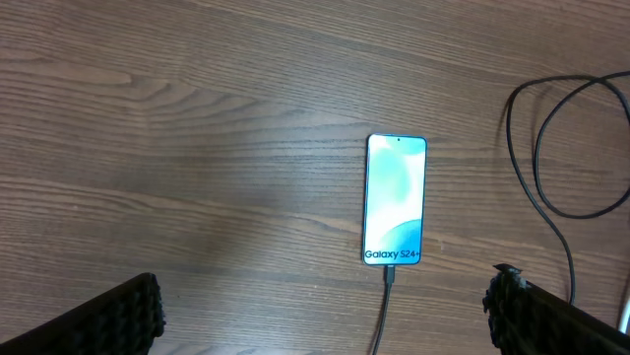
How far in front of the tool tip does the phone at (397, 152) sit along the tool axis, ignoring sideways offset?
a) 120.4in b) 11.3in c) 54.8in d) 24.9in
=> b) 11.3in
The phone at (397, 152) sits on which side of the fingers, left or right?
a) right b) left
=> a) right
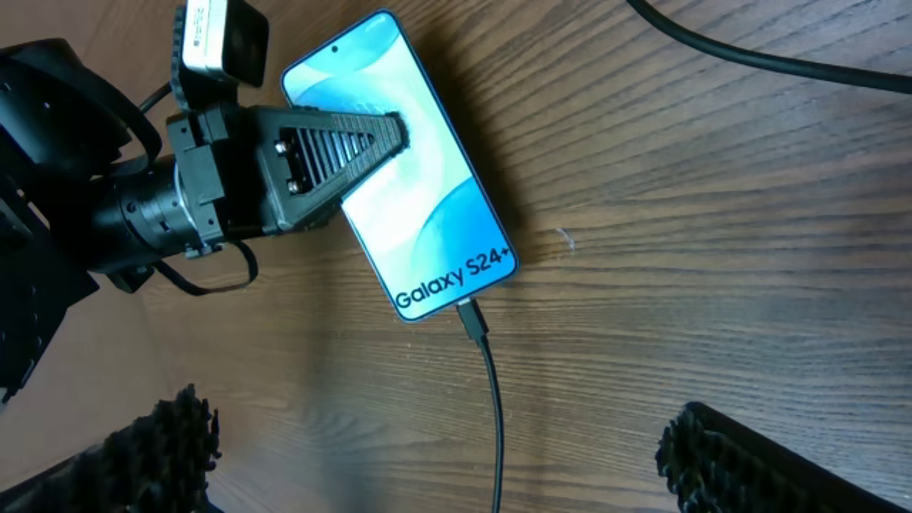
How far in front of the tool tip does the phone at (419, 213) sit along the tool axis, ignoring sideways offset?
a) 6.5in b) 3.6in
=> a) 6.5in
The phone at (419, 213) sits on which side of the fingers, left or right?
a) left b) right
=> a) left
